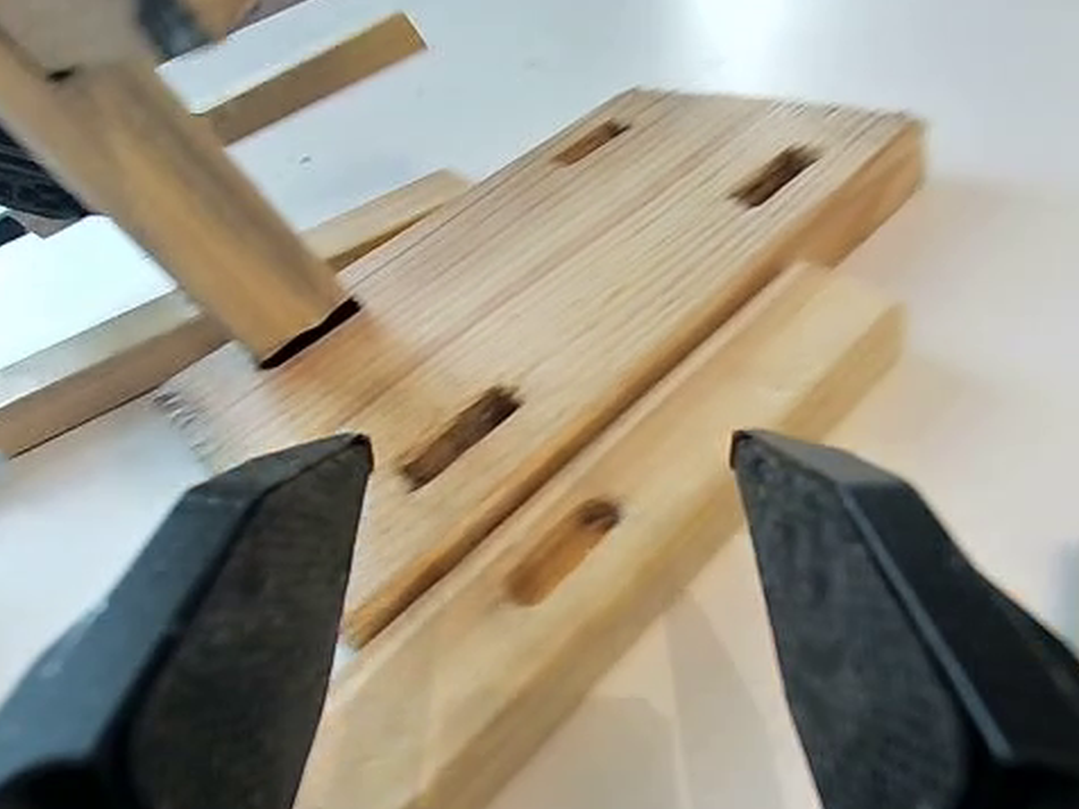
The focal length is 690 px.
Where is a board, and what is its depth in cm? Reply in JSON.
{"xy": [456, 694], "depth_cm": 12.3}
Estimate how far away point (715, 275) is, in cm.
18.3
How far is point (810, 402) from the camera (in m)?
0.158
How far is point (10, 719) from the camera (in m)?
0.053
